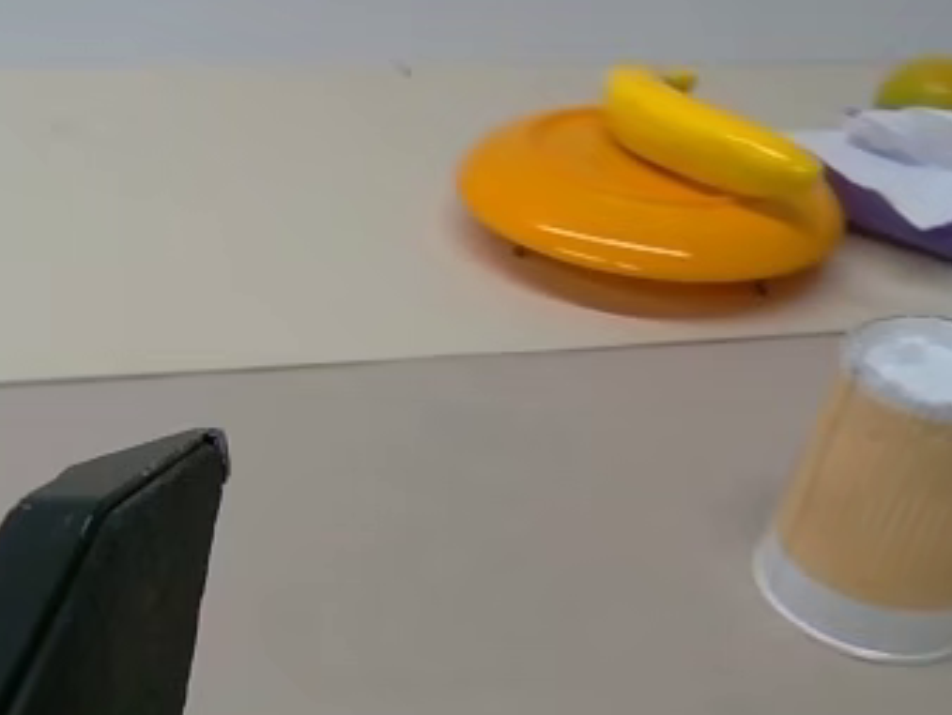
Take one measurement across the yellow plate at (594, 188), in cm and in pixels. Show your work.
Real span: about 17.2 cm
Endpoints: (473, 151), (820, 258)
Span in the image = sqrt((820 - 473)^2 + (258 - 151)^2) = 363 px
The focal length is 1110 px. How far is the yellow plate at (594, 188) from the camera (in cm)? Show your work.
Depth = focal length * real span / span in the image = 1110 * 17.2 / 363 = 52.6 cm
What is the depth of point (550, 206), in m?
0.49
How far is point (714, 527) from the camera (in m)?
0.37
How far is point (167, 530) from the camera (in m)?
0.09
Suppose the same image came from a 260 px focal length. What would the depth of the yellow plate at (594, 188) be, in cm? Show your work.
Depth = focal length * real span / span in the image = 260 * 17.2 / 363 = 12.3 cm
